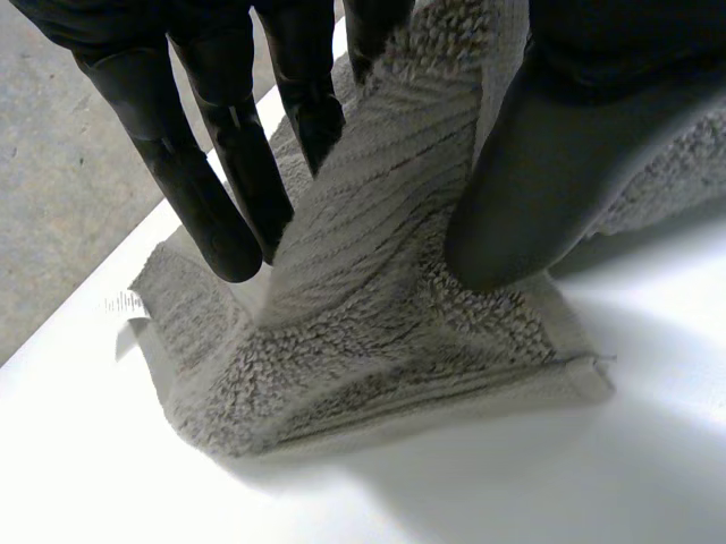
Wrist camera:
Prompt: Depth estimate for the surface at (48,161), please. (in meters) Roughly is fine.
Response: 0.53 meters

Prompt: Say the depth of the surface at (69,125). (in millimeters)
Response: 535 millimeters

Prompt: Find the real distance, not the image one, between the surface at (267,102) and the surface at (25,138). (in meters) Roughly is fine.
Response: 0.29 meters

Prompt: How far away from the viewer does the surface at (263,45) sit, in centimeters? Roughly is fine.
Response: 64 centimeters

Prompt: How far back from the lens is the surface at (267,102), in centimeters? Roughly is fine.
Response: 61 centimeters

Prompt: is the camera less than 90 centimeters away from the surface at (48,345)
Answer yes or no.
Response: yes

